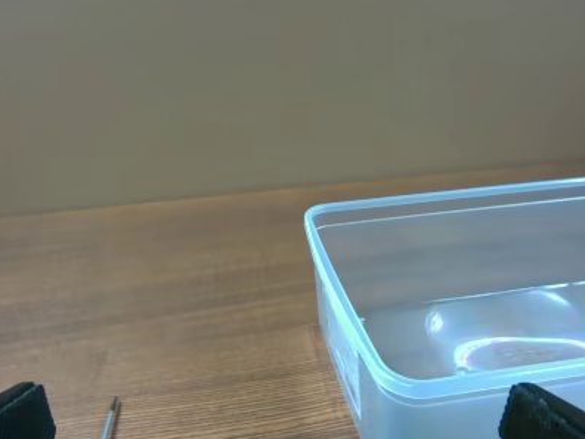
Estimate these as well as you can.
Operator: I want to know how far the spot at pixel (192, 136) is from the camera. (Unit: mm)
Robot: approx. 584mm
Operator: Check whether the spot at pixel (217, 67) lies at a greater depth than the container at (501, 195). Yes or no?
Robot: yes
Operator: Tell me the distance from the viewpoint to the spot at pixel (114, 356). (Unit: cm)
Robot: approx. 35.5cm
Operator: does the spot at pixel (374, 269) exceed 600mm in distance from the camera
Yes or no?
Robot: no
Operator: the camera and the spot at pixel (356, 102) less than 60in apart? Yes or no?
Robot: yes
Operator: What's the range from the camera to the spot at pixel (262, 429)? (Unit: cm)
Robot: approx. 29.5cm
